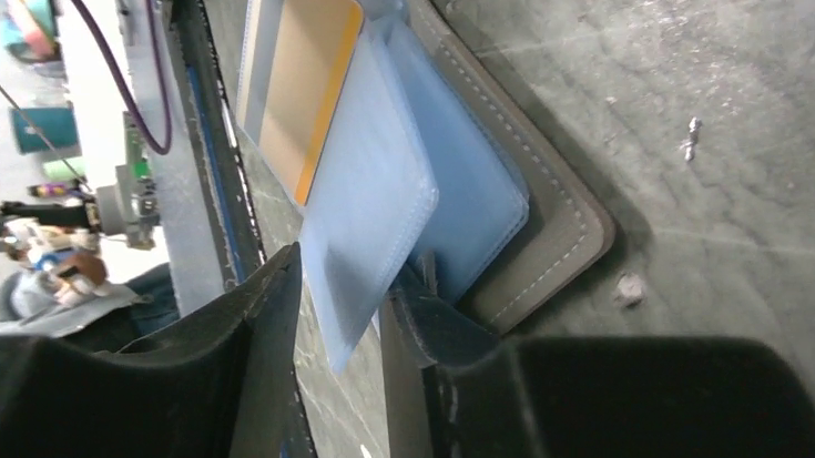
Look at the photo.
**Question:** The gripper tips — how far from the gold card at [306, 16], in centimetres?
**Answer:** 7.4cm

